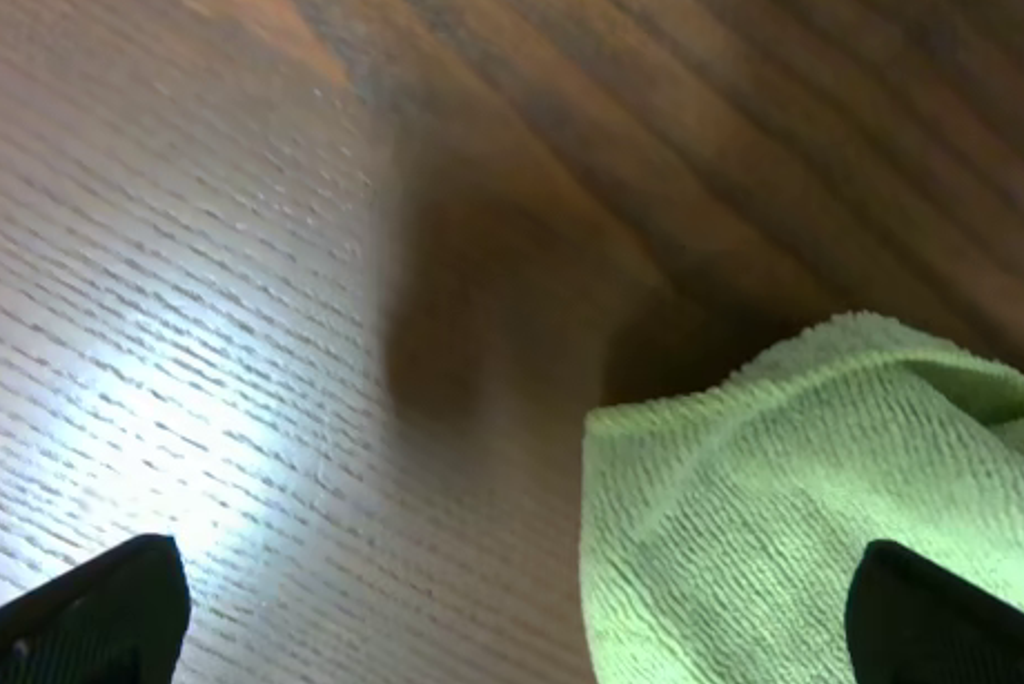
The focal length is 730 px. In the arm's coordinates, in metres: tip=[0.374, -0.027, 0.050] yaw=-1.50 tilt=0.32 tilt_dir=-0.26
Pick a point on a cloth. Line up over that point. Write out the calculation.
Cloth: pixel (873, 437)
Going straight down, the gripper lands at: (476, 434)
Error right in the image ≈ 0.075 m
Error up in the image ≈ 0.005 m
Image right, in the arm's axes = (cos(yaw), sin(yaw)) = (cos(-1.50), sin(-1.50)) = (0.071, -0.997)
Image up, in the arm's axes = (-sin(yaw), cos(yaw)) = (0.997, 0.071)
Move = error right × image right + error up × image up = 0.075 × (0.071, -0.997) + 0.005 × (0.997, 0.071) = (0.010, -0.074) m
New position = tip + move = (0.374, -0.027) + (0.010, -0.074) = (0.384, -0.101) m
Distance to move = √(0.010² + (-0.074)²) = 0.075 m
Lined up already (within 0.02 m)? 0.075 ≥ 0.02, so no
